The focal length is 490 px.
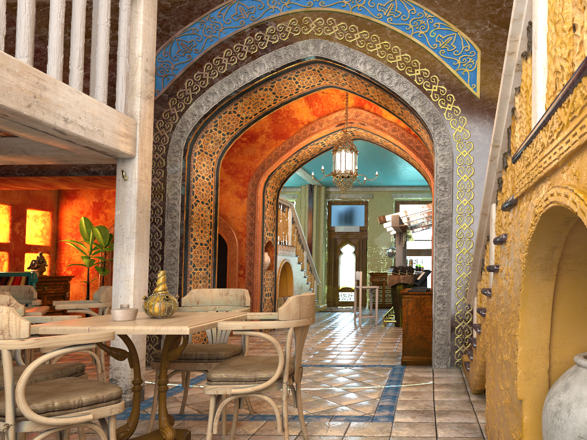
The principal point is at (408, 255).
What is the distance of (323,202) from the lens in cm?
1769

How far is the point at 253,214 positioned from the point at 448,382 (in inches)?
245

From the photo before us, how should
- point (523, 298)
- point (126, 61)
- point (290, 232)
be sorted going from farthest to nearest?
1. point (290, 232)
2. point (126, 61)
3. point (523, 298)

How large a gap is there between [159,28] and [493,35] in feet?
15.9

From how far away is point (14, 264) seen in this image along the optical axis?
9.30 meters

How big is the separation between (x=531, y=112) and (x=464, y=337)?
14.7ft

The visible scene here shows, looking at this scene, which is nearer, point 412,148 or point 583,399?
point 583,399

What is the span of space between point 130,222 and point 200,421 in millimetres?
2101

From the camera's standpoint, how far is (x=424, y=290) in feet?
22.5

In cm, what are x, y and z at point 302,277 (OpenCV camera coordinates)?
(-303, 62, 1370)

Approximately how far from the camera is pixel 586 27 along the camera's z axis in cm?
175

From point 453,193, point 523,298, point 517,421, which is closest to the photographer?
point 523,298

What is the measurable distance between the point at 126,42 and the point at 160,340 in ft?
13.3

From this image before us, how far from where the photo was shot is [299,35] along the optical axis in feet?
23.1

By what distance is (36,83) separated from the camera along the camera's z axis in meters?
3.62

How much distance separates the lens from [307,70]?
7.29 meters

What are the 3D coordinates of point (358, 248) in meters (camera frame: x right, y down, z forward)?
(-1.96, -0.23, 18.16)

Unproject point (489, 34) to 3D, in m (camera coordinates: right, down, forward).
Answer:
(1.05, -3.13, 6.93)

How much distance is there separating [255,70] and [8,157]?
320 centimetres

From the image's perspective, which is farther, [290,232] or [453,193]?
[290,232]

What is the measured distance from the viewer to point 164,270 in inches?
271

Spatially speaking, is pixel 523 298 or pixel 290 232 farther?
pixel 290 232

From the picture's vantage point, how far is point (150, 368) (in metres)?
6.71
